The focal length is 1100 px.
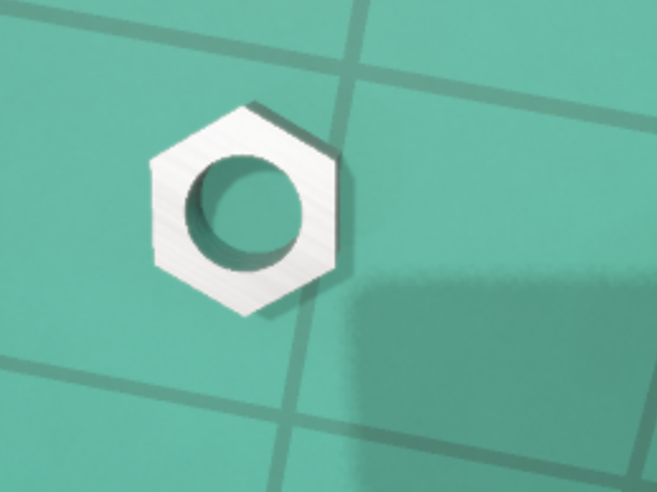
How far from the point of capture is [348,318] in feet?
0.558

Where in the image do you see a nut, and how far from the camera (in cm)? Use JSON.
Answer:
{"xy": [211, 254], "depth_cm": 15.9}

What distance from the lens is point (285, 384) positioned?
0.173 meters

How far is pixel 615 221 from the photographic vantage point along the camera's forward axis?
0.164m

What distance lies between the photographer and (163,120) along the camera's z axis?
16.6 centimetres
